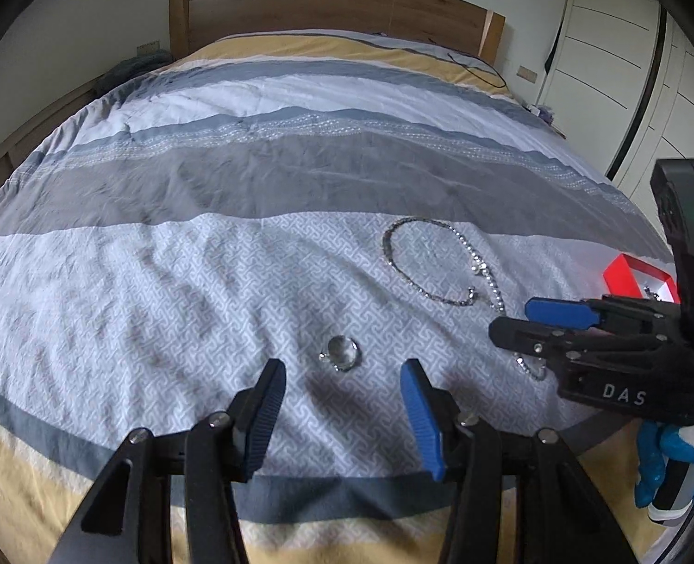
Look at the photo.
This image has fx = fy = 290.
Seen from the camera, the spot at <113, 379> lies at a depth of 0.11 m.
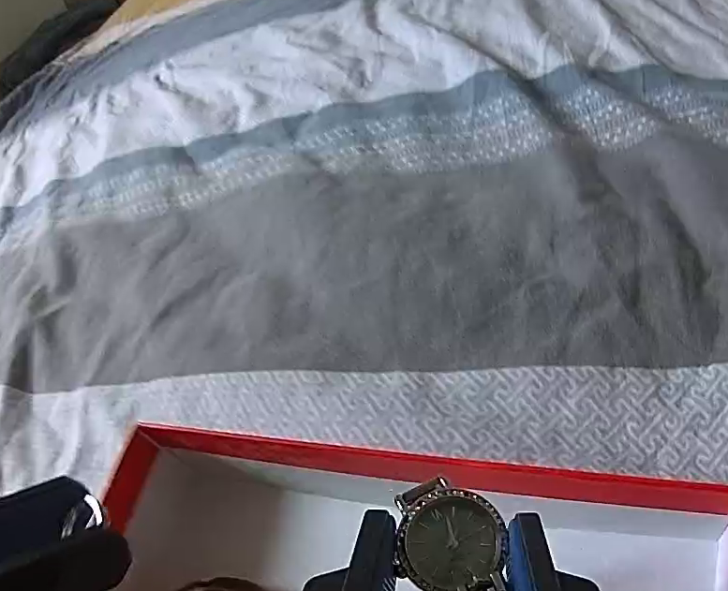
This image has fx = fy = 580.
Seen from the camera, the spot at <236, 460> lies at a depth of 0.19 m.
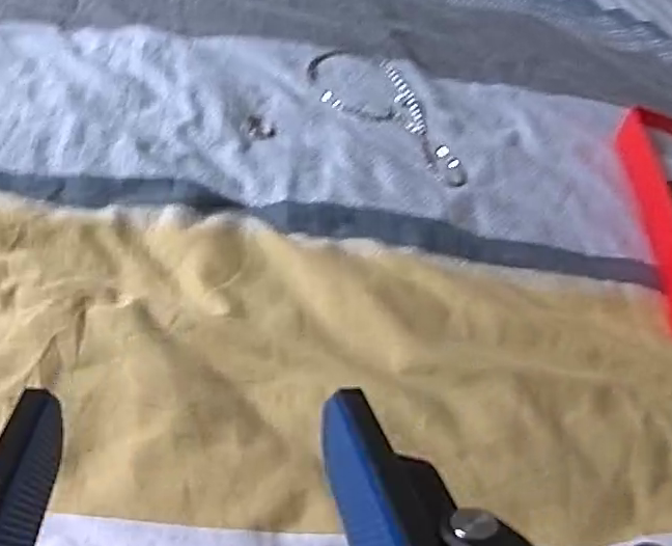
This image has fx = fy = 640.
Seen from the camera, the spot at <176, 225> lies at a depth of 0.33 m.
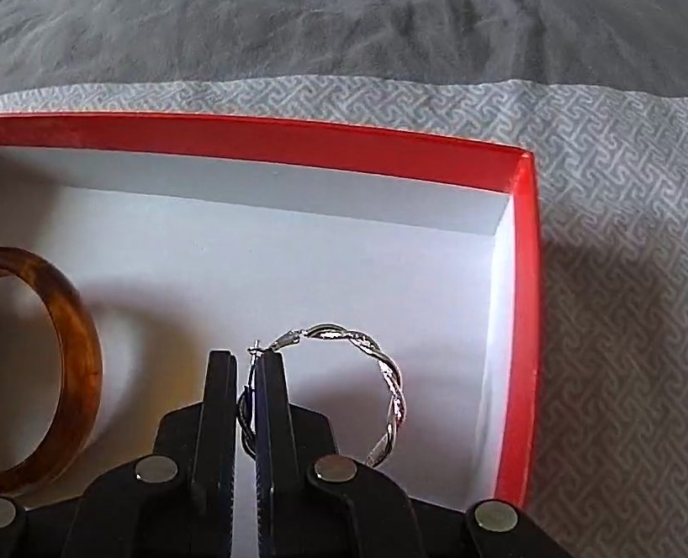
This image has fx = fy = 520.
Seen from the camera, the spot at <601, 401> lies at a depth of 0.12 m.
